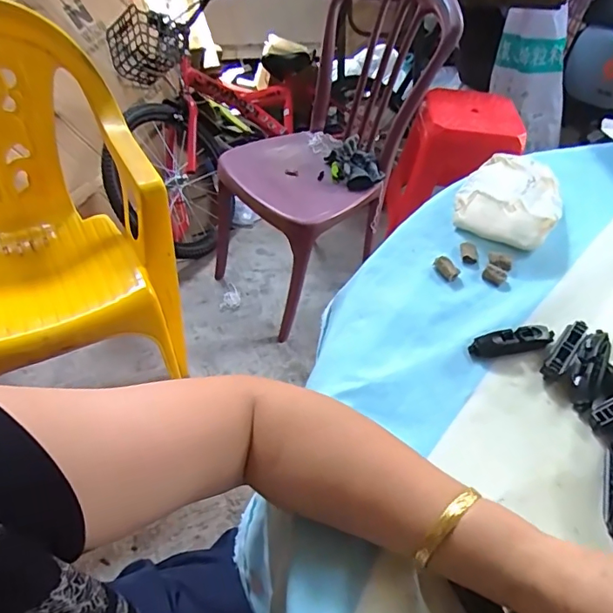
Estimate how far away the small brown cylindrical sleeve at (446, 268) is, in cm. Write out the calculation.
Edge pixels: (436, 257), (455, 279)
True size ≈ 3.0 cm
Size in pixels = sqrt((455 - 436)^2 + (279 - 257)^2) = 29 px
Focal length ≈ 500 px
Distance from the camera = focal length * true size / size in pixels = 500 * 3.0 / 29 = 51.7 cm
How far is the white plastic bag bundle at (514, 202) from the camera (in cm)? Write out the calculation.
Edge pixels: (454, 202), (562, 202)
True size ≈ 12.5 cm
Size in pixels = 562 - 454 = 108 px
Distance from the camera = focal length * true size / size in pixels = 500 * 12.5 / 108 = 57.9 cm
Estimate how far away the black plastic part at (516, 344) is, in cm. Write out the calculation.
Edge pixels: (467, 349), (554, 334)
True size ≈ 7.9 cm
Size in pixels = sqrt((554 - 467)^2 + (349 - 334)^2) = 88 px
Distance from the camera = focal length * true size / size in pixels = 500 * 7.9 / 88 = 44.9 cm
